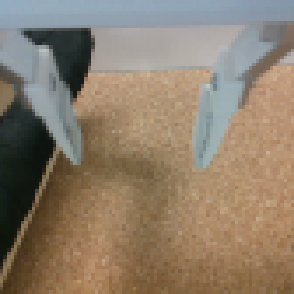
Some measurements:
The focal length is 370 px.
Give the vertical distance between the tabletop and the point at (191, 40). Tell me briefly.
Relative to the tabletop, the height of the point at (191, 40) is 0.03 m.
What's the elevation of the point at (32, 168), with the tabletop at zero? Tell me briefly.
Relative to the tabletop, the height of the point at (32, 168) is 0.15 m.
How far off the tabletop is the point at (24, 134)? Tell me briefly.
Measured up from the tabletop, the point at (24, 134) is at 0.16 m.
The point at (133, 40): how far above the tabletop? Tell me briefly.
The point at (133, 40) is 0.03 m above the tabletop.
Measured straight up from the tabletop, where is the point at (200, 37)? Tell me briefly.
Relative to the tabletop, the height of the point at (200, 37) is 0.03 m.
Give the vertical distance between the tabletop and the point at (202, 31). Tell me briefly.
The point at (202, 31) is 0.04 m above the tabletop.
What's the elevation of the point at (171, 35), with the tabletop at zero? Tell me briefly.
The point at (171, 35) is 0.04 m above the tabletop.
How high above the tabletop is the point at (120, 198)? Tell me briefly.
The point at (120, 198) is 0.00 m above the tabletop.
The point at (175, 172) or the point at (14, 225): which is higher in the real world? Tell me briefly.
The one that's higher is the point at (14, 225).
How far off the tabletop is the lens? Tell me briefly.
The lens's height over the tabletop is 0.28 m.
